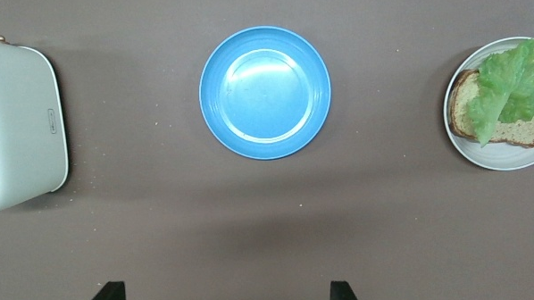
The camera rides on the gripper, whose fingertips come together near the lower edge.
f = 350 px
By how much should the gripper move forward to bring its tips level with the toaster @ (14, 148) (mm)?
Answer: Looks like 281 millimetres.
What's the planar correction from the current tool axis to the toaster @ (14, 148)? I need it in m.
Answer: To center the toaster @ (14, 148) on the tool axis, the gripper moves 0.294 metres left and 0.049 metres up.
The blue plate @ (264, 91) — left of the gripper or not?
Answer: no
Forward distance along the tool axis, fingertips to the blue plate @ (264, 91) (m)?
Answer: That'd be 0.389 metres.
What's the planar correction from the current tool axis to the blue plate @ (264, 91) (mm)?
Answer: Move the gripper 31 millimetres right and 131 millimetres up.
